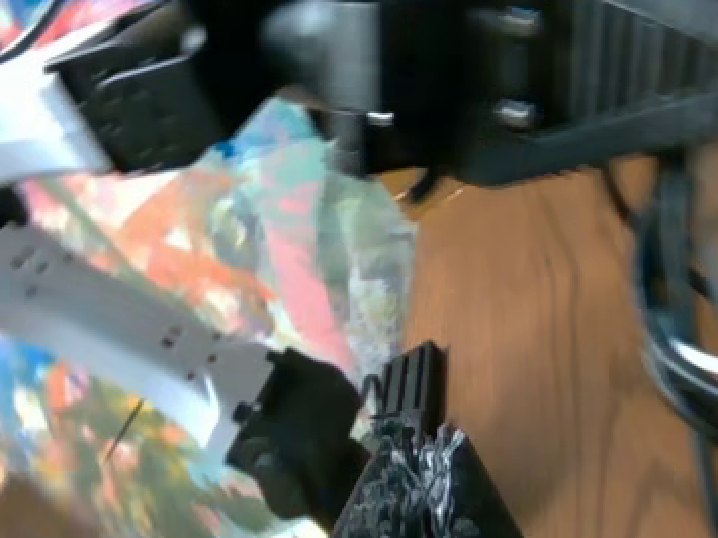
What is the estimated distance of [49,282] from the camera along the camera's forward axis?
0.42 m

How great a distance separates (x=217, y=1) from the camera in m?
0.24

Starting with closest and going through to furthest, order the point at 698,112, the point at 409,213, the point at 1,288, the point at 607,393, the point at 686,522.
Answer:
1. the point at 698,112
2. the point at 686,522
3. the point at 1,288
4. the point at 607,393
5. the point at 409,213

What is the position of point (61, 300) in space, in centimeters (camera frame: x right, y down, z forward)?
(-18.1, 1.9, 41.6)

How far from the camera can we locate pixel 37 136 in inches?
11.70

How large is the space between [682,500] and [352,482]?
0.21 meters

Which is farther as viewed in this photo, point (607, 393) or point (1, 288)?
point (607, 393)

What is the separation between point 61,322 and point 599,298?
0.41 meters

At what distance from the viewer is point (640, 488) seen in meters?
0.39

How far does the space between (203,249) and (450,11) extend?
98.5cm

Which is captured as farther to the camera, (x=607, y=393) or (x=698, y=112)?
(x=607, y=393)

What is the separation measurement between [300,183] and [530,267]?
456mm

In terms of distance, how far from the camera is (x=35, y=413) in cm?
137.6

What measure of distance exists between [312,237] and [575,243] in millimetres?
507

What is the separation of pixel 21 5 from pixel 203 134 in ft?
2.73

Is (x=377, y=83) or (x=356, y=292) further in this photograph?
(x=356, y=292)

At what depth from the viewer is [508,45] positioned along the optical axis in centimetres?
15.0

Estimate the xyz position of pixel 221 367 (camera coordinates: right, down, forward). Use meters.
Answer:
(-0.087, 0.063, 0.431)

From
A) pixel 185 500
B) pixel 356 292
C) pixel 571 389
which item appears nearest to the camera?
pixel 571 389

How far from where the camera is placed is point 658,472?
1.284 ft

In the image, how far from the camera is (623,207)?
2.036 feet

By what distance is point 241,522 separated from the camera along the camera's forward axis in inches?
57.59

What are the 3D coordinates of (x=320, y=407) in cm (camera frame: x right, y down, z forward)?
(-2.5, 9.3, 44.7)
